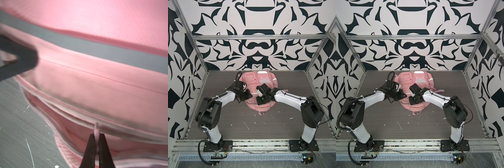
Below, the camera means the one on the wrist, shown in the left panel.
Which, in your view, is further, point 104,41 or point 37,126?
point 37,126

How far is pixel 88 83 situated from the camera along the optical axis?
8.3 centimetres

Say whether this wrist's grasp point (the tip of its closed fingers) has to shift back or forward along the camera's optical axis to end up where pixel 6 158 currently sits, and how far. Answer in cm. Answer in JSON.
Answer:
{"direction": "forward", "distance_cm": 19.8}

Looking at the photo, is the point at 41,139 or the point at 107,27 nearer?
the point at 107,27

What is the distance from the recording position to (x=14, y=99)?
253 mm

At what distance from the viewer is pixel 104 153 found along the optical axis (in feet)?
0.212

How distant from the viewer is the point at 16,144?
267mm

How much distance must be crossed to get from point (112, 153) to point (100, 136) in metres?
0.053

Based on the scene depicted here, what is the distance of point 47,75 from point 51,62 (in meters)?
0.012

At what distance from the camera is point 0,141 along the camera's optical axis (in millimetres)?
295

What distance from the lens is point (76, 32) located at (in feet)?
0.242

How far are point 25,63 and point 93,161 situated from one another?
3.32 inches

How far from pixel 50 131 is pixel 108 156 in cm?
18.3

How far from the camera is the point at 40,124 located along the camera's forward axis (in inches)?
8.89

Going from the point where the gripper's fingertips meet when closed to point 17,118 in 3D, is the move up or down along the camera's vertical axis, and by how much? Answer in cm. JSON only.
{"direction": "down", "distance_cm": 2.8}

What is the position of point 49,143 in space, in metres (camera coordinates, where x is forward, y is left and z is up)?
(0.220, 0.073, -0.122)

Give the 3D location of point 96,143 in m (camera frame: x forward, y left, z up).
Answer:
(0.078, -0.010, -0.047)

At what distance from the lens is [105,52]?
0.069m

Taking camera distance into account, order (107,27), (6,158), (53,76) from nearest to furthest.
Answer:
1. (107,27)
2. (53,76)
3. (6,158)

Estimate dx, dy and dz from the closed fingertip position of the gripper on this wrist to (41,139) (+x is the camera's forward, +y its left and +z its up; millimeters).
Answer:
(136, 108, -66)

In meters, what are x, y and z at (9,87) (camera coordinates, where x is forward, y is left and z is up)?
(0.257, 0.175, -0.009)

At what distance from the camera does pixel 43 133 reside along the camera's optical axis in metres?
0.224

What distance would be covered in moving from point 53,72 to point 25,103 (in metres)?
0.187

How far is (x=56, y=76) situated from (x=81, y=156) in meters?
0.104

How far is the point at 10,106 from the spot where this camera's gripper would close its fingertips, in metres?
0.255

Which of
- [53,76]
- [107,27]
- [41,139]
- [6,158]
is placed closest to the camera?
[107,27]

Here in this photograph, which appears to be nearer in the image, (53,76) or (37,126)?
(53,76)
